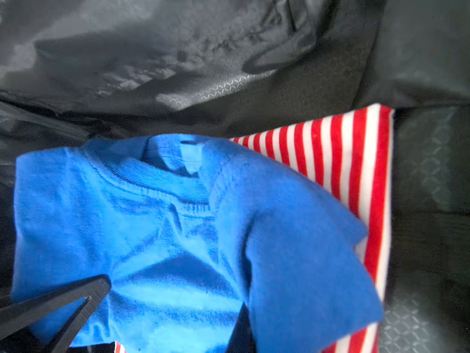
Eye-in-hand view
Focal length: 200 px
> How deep is the blue shirt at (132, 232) relative to the fingertips, in the gripper's pointing direction? (Unit: centimeters) Roughly is fine.
6
> Left or right of the gripper: the blue shirt?
left
